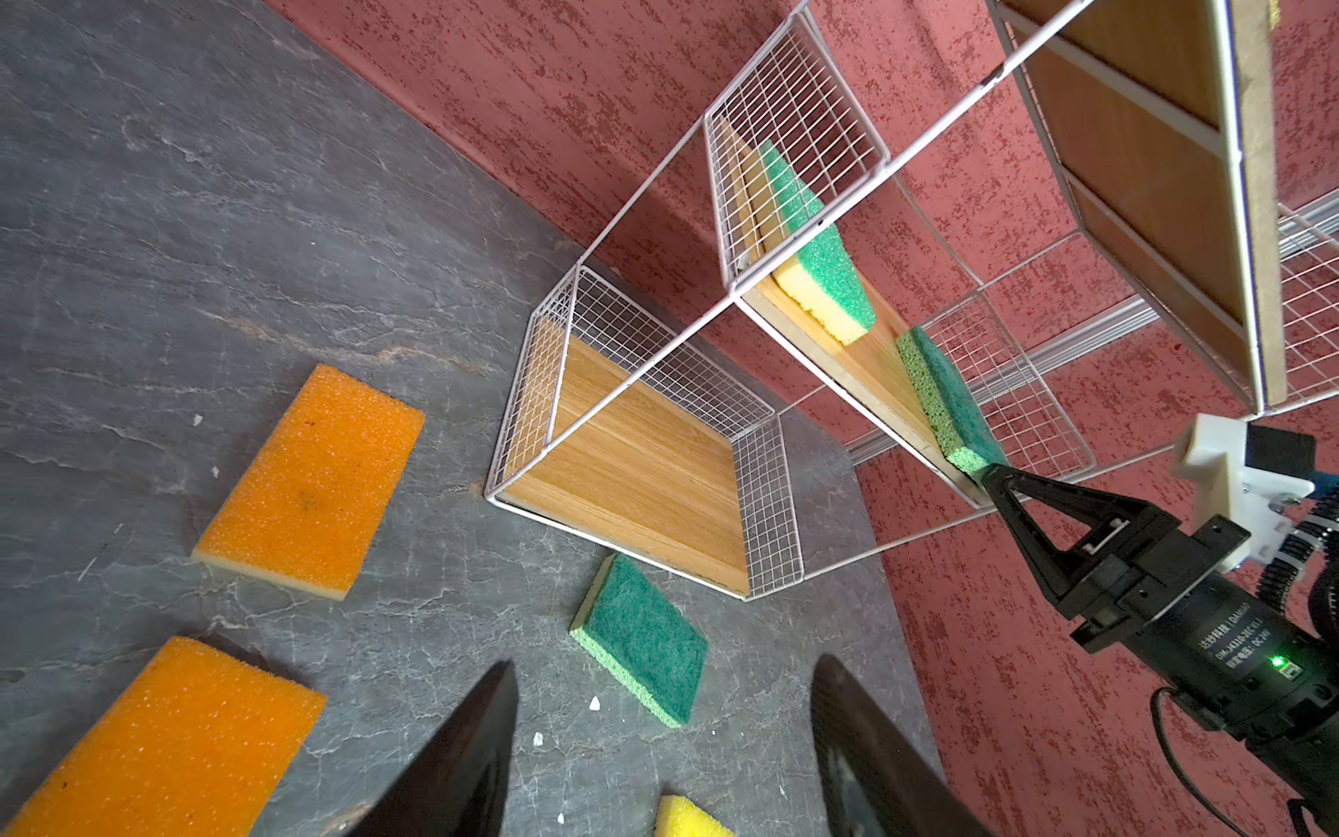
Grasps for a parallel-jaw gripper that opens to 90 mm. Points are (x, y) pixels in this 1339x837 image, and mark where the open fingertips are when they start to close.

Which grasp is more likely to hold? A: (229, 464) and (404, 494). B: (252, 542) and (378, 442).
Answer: A

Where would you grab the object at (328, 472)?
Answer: [[236, 446], [401, 510]]

